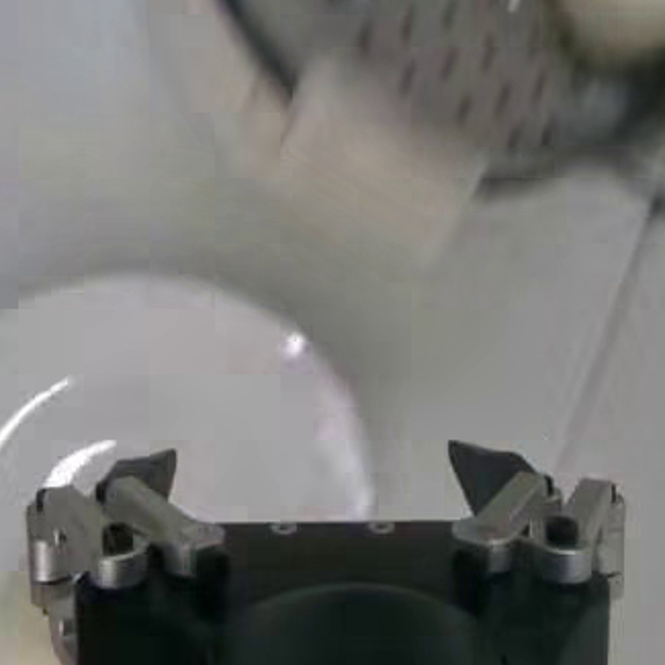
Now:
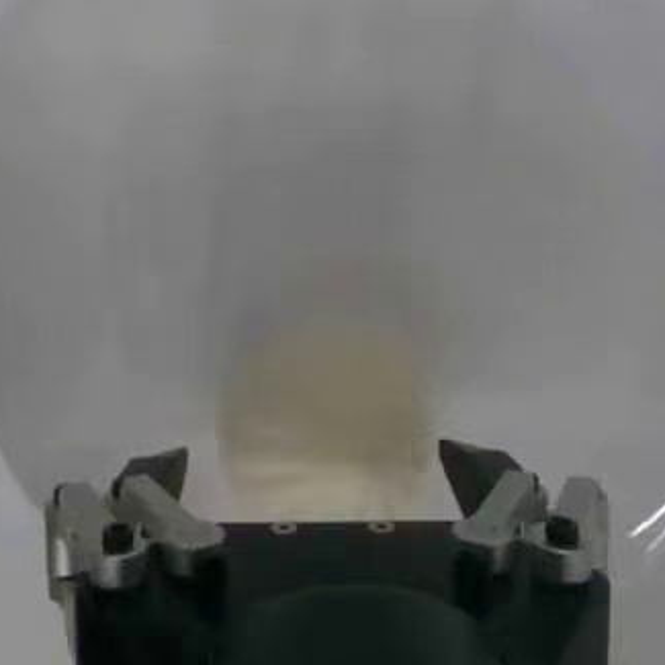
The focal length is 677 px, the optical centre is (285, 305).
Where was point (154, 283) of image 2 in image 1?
out of view
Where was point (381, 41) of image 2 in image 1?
[163, 411]
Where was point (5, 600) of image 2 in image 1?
out of view
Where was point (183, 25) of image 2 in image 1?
[54, 375]
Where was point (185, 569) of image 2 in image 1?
on the gripper
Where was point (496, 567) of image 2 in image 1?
on the gripper
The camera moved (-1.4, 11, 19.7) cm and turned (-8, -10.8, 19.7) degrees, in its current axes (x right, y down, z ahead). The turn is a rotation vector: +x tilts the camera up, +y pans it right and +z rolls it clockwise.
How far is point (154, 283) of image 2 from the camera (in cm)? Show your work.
In image 1: out of view, so can't triangulate
Depth ~ 23.3 cm
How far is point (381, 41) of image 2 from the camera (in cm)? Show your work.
In image 1: (163, 411)
Lens distortion: small
Corrected for the turn = (163, 411) rotated by (8, 10.8, -19.7) degrees = (316, 329)
Shift in y = 329 - 41 = 288 px
Pixels from centre = 329 - 305 = 24 px
Depth = (focal length * move down - pixels from centre * move ahead) / shift = (677 * 11 - 24 * 19.7) / 288 = (7447 - 472.8) / 288 = 6974.2 / 288 = 24.2 cm
